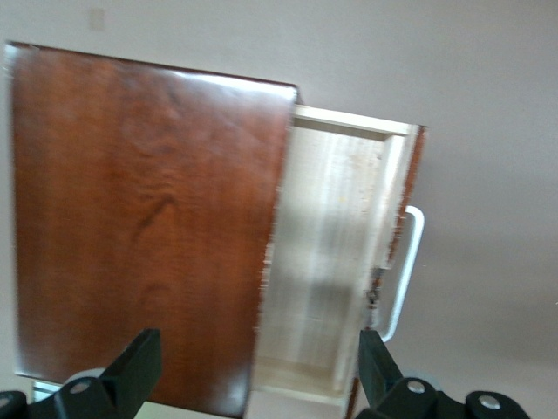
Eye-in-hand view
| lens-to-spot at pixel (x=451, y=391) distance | 561 millimeters |
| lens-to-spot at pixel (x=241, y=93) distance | 288 millimeters |
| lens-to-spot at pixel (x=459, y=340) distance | 540 millimeters |
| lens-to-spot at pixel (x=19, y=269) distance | 344 millimeters |
